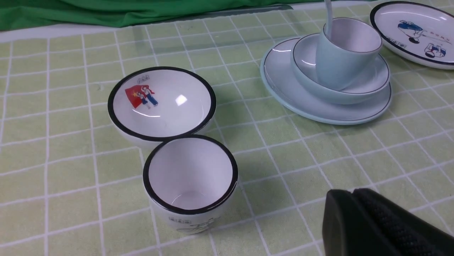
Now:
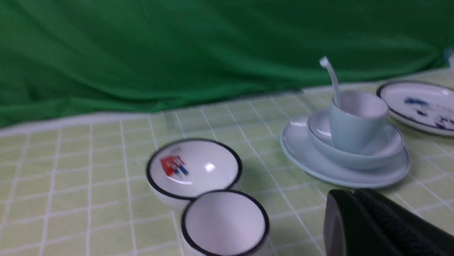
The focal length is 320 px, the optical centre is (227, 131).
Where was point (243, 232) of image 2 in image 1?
[210, 171]
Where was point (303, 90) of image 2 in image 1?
[292, 6]
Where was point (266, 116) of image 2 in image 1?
[247, 38]
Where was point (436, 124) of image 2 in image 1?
[426, 54]
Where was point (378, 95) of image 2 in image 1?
[372, 17]
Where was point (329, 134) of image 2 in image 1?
[313, 64]
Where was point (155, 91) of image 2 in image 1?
[122, 0]
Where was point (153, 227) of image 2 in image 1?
[118, 160]
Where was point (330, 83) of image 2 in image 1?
[322, 2]
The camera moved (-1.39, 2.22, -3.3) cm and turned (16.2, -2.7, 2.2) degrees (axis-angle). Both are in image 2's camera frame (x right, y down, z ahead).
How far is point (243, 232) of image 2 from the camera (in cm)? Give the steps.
In image 1: (210, 171)
Lens distortion: small
With the camera's turn undone = (210, 171) rotated by (-16.2, 2.7, -2.2) degrees = (228, 269)
Disparity in y = 269 − 232 = 37 px
Pixels from centre = 269 − 131 = 138 px
Depth = (focal length × move down − pixels from centre × move ahead) ÷ disparity = (320 × 2.22 − 138 × (-3.3)) ÷ 37 = (710.4 − (-455.4)) ÷ 37 = 1165.8 ÷ 37 = 31.5 cm
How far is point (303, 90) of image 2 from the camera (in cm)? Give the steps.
In image 1: (292, 6)
Lens distortion: small
With the camera's turn undone = (292, 6) rotated by (-16.2, 2.7, -2.2) degrees = (300, 99)
Disparity in y = 99 − 90 = 9 px, too small to triangulate
Estimated depth ≈ 59.5 cm
